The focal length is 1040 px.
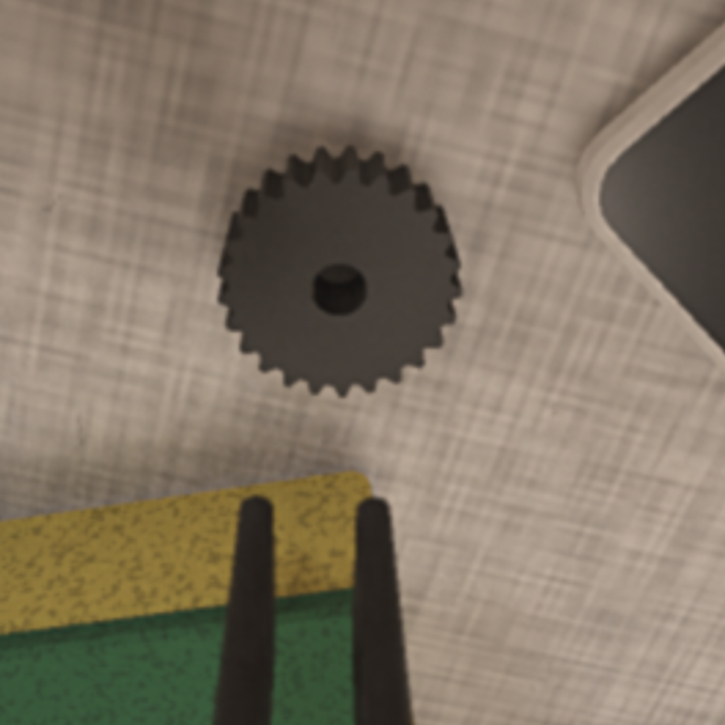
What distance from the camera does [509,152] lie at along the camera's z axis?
0.514 ft

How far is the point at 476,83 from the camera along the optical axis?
152mm

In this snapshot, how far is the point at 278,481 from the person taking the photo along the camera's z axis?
0.180 m

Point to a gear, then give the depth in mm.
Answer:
[350, 311], 155 mm

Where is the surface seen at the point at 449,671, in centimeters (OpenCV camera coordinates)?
(1.7, 6.0, 20.4)

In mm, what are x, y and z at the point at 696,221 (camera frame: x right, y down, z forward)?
(48, -20, 154)

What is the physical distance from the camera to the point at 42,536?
0.577ft

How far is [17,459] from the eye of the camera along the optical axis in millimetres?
179

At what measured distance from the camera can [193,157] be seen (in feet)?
0.510

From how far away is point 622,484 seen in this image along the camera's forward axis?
0.605 ft

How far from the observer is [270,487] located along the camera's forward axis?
178 mm
